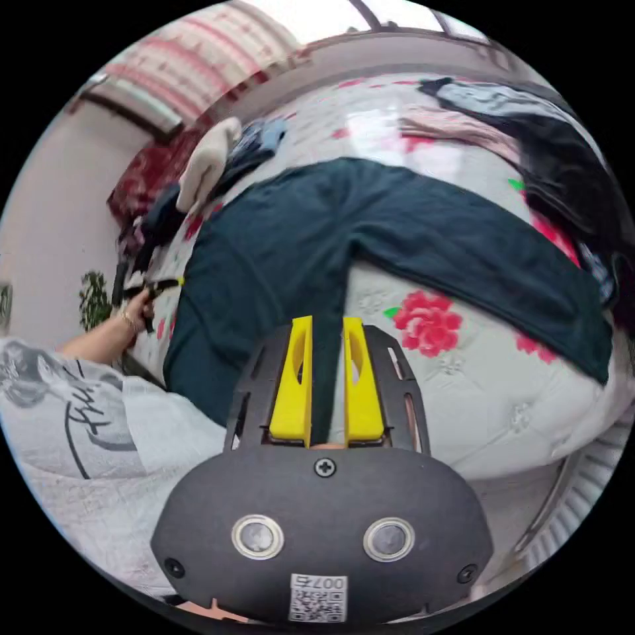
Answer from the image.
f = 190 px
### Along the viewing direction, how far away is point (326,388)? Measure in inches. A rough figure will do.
10

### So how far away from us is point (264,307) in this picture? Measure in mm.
339

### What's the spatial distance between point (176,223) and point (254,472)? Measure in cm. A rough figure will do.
127

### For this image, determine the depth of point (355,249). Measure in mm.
289

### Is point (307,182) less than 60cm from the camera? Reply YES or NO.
YES

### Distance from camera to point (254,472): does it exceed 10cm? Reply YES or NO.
NO

